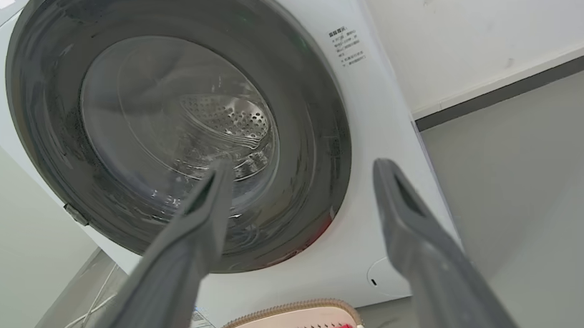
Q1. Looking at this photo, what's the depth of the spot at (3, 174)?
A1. ~122.2 centimeters.

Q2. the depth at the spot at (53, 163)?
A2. ~54.0 centimeters.

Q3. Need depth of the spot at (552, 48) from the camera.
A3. ~91.6 centimeters.

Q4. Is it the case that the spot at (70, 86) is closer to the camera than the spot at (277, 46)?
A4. No.

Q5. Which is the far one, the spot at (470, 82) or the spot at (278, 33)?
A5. The spot at (470, 82).

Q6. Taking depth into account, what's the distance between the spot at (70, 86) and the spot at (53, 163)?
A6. ~13.2 centimeters.

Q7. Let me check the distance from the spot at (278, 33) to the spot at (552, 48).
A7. ~91.7 centimeters.

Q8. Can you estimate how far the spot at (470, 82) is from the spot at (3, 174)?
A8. ~155.2 centimeters.

